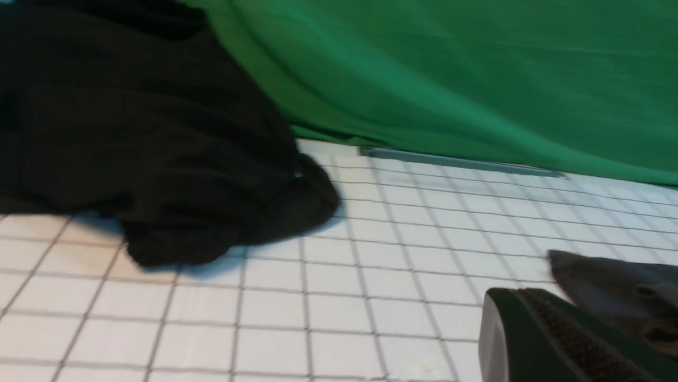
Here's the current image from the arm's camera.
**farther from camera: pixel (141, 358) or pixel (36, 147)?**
pixel (36, 147)

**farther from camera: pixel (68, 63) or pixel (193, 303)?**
pixel (68, 63)

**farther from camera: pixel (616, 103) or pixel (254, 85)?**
pixel (616, 103)

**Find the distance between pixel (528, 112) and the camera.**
roughly 665 millimetres

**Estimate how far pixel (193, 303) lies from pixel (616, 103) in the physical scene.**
roughly 624 millimetres

